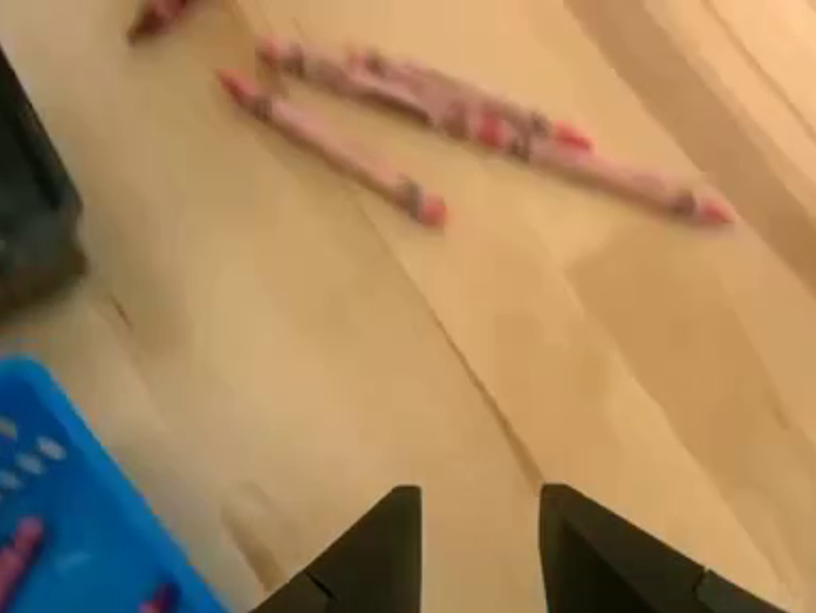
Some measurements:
With the thin crayon at column 386, row 181 as reference, answer right or left: where is the pink crayon at column 9, row 564 in the image? -> left
On screen, must the thin crayon at column 386, row 181 move down or up to reach the pink crayon at column 9, row 564? -> down
